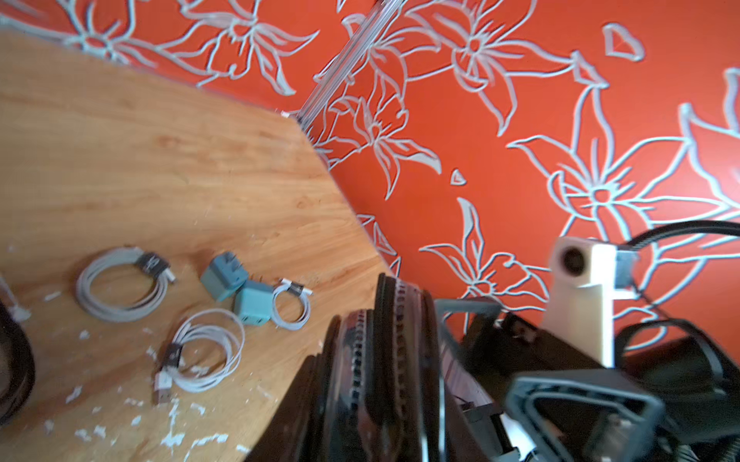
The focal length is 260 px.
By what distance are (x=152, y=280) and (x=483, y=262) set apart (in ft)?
2.032

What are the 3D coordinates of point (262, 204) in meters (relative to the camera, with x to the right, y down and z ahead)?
(-0.205, -0.033, 0.474)

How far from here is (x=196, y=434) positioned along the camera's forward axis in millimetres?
244

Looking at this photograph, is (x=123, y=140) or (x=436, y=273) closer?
(x=123, y=140)

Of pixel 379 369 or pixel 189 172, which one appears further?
pixel 189 172

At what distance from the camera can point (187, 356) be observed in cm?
27.1

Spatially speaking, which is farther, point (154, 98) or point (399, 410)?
point (154, 98)

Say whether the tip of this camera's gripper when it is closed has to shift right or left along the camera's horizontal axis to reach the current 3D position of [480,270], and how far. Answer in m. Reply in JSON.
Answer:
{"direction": "right", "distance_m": 0.260}

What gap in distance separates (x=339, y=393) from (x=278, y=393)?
1.015 feet

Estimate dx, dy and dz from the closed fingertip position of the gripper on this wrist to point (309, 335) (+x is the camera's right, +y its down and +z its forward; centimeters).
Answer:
(-9.8, 10.8, 29.6)

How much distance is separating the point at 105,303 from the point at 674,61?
879mm

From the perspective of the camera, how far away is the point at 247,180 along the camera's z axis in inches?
18.94

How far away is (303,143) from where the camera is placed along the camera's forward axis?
2.349 ft

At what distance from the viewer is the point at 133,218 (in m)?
0.309

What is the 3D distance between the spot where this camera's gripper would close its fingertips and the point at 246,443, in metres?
0.269

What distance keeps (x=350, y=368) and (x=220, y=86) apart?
0.696 meters

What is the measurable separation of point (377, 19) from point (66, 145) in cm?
66.4

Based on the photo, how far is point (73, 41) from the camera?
38.4 centimetres

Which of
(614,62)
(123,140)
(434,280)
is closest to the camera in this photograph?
(123,140)

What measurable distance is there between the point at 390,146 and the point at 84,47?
58.3 centimetres

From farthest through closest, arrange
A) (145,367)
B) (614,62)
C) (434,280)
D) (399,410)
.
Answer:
1. (434,280)
2. (614,62)
3. (145,367)
4. (399,410)

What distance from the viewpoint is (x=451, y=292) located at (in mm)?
677

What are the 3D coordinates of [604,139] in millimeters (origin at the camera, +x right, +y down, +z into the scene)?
(449, -153, 506)

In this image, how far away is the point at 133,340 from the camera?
24.9 centimetres

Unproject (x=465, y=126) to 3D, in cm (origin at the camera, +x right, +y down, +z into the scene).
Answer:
(21.8, -21.6, 62.0)

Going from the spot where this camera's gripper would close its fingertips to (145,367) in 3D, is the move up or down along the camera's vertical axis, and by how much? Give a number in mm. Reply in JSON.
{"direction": "down", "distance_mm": 77}

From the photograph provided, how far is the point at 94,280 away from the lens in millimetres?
254
